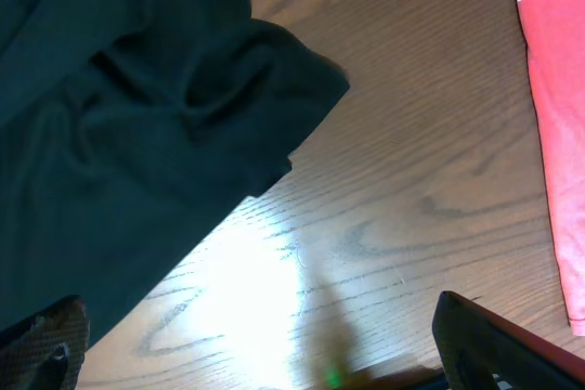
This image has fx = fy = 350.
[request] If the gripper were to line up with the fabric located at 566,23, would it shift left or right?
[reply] Right, as far as I can tell.
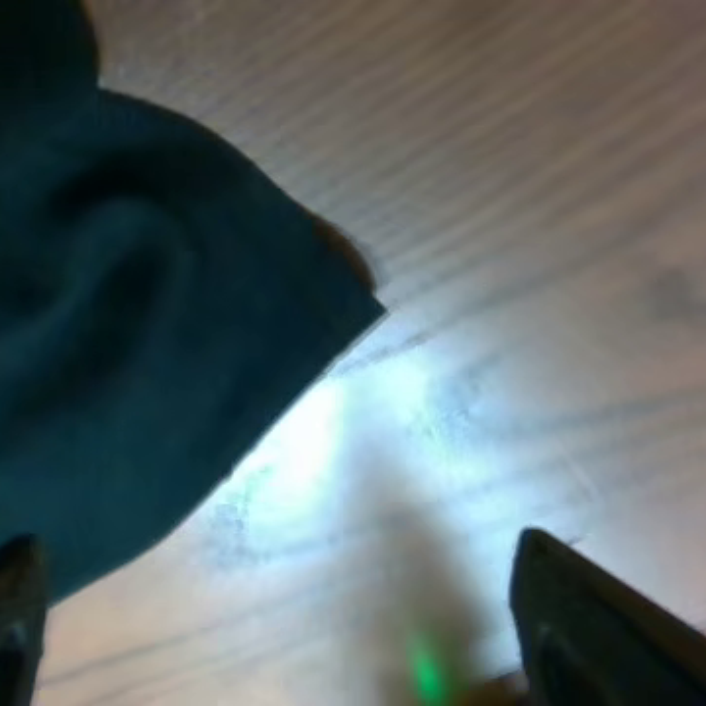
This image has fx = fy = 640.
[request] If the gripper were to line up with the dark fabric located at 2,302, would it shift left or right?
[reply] Left, as far as I can tell.
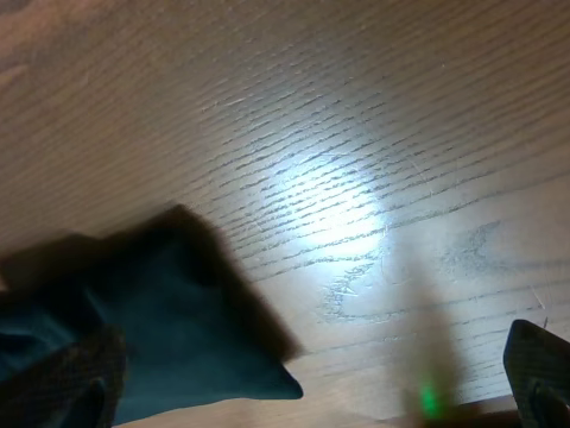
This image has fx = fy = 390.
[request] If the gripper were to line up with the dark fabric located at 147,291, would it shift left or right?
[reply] Left, as far as I can tell.
